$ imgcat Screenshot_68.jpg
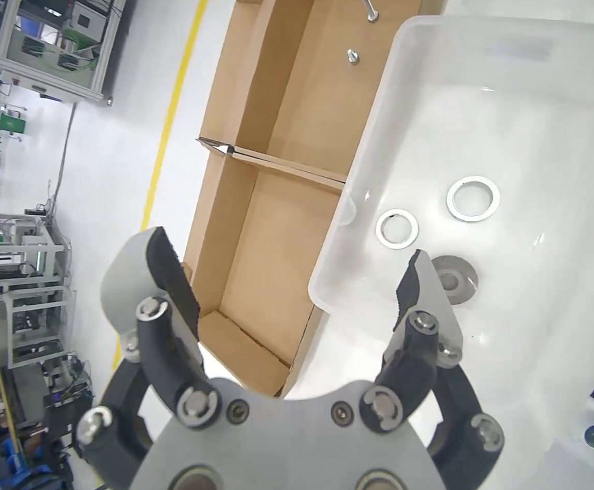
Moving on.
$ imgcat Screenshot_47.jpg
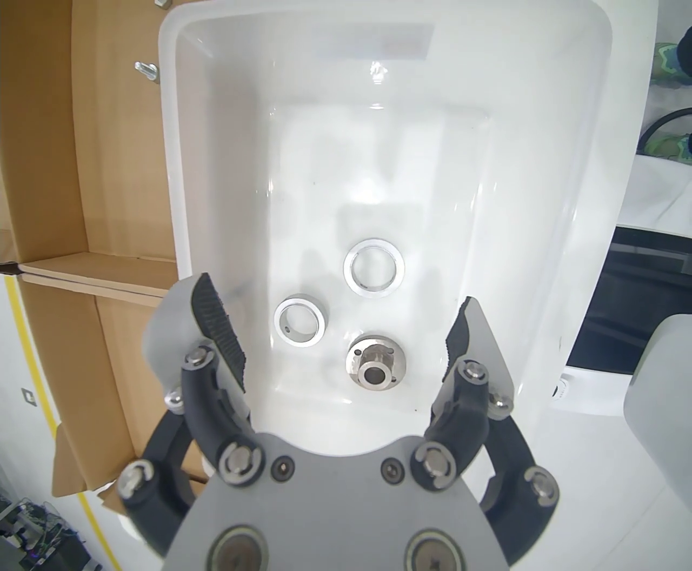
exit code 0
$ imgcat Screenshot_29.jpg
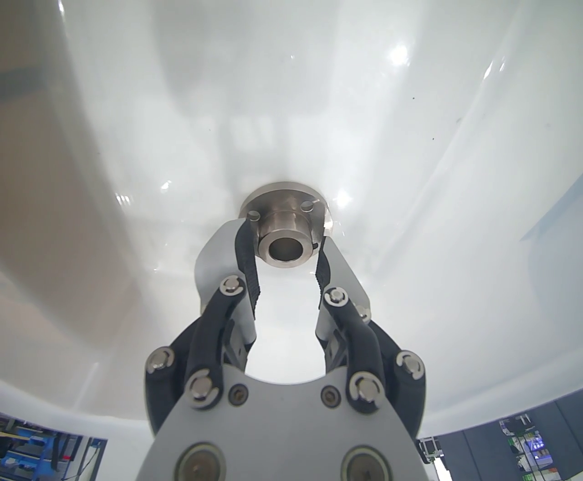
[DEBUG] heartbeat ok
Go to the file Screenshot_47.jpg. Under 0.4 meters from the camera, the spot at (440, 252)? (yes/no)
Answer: yes
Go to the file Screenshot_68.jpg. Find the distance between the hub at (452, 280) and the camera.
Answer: 0.268 meters
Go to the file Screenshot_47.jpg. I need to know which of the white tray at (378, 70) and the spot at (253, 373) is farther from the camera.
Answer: the spot at (253, 373)
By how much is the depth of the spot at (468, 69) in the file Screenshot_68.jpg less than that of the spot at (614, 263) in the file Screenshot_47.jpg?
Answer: 0.254 meters
